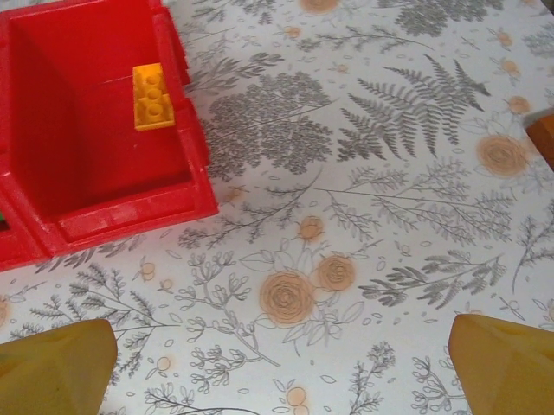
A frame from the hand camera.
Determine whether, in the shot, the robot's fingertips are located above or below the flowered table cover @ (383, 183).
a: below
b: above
a
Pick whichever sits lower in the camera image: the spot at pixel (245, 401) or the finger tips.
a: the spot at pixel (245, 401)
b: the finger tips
a
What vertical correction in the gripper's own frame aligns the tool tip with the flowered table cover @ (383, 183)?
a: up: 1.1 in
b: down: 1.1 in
b
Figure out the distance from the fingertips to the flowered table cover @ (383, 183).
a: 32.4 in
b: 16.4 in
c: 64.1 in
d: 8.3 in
d
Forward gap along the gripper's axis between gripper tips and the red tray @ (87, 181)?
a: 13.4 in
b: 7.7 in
b
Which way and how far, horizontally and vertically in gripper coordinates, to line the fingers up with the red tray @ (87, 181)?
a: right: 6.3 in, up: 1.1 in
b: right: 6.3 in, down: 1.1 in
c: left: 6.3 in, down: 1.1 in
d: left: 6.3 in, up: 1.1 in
c
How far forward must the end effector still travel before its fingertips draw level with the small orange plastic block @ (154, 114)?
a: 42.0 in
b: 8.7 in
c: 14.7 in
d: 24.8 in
b
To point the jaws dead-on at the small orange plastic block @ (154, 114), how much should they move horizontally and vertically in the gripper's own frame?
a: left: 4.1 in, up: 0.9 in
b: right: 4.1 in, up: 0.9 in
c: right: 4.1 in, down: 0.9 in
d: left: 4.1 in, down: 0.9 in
a
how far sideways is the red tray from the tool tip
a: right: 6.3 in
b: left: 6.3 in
b
